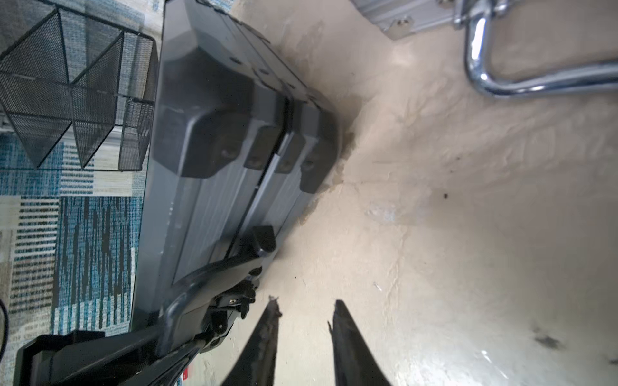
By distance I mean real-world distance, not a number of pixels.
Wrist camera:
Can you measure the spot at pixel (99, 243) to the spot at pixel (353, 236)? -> 72.7 centimeters
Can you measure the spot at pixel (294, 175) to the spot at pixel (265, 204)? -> 2.9 centimeters
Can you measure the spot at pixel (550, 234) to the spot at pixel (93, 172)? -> 87.2 centimeters
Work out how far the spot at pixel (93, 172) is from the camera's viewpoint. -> 60.7 centimeters
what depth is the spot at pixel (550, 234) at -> 9.3 centimeters
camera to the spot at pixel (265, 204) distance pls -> 15.5 centimeters
